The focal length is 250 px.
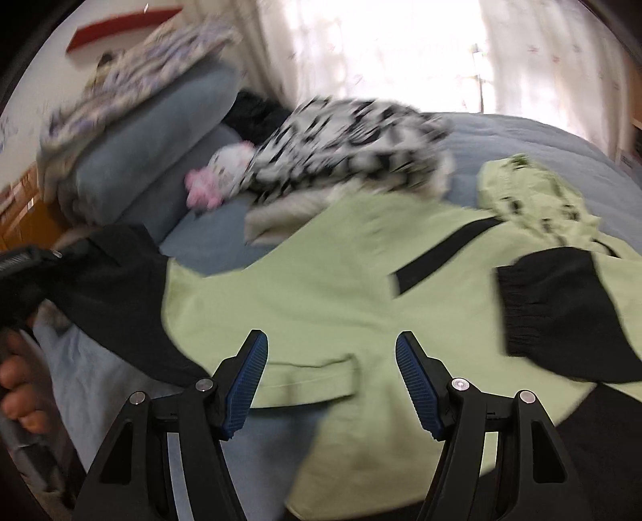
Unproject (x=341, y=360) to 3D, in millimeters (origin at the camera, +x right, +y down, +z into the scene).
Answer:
(14, 78, 209)

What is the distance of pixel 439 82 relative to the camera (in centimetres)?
98.2

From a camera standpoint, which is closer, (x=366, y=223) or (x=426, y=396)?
(x=426, y=396)

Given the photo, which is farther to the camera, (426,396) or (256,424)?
(256,424)

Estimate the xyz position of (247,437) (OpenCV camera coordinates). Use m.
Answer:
(-0.071, 0.150, 0.181)

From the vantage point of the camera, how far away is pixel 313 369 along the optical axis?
210mm

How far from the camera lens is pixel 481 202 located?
0.337 m

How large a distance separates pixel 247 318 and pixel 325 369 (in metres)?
0.112

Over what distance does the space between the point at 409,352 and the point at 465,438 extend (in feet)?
0.165

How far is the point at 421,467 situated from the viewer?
0.430ft

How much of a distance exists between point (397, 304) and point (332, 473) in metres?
0.168

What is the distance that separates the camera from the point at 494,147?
510 mm

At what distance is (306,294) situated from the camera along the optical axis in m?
0.270

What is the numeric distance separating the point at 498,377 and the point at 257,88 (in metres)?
1.961

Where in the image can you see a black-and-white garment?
(353, 144)

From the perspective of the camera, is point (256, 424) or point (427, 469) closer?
point (427, 469)

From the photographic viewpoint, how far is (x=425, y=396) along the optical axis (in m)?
0.076

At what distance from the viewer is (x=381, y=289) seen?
251mm
